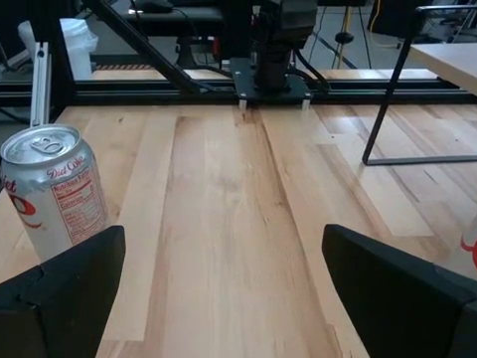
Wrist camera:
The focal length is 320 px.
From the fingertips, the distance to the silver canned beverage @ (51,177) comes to 0.151m.
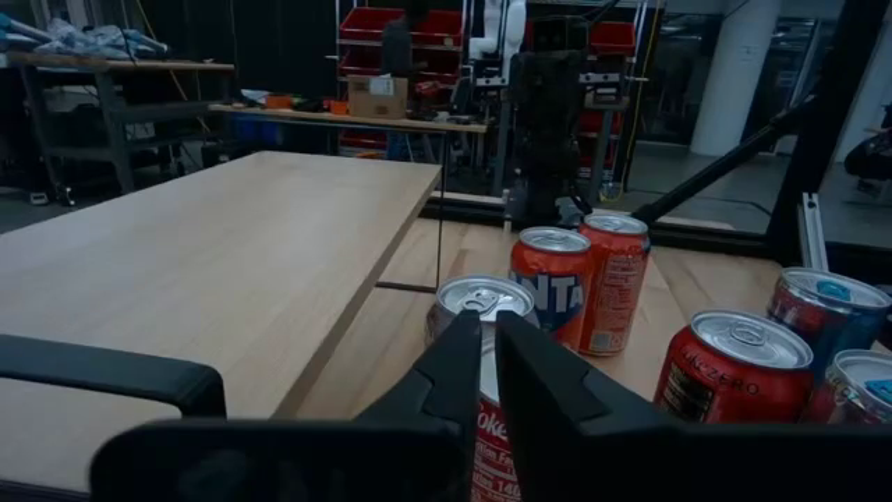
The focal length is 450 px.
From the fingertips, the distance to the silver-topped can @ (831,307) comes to 0.255m.
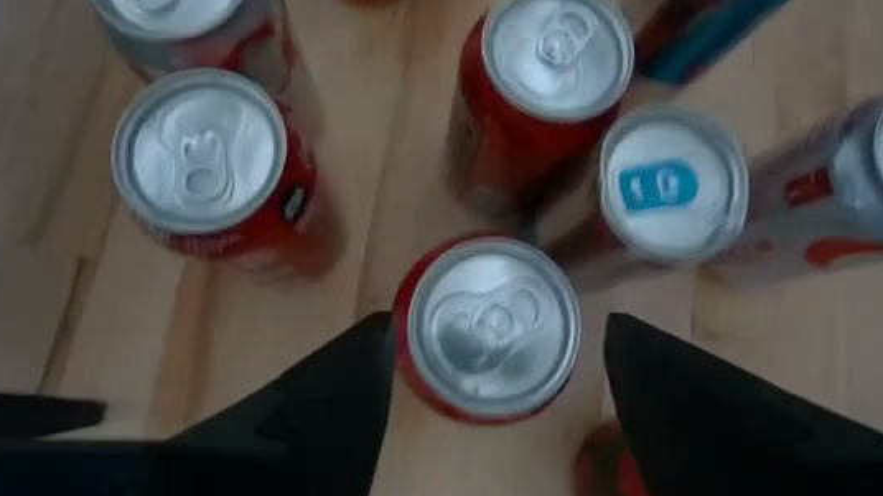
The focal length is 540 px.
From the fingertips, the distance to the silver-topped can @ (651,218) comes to 0.081m.
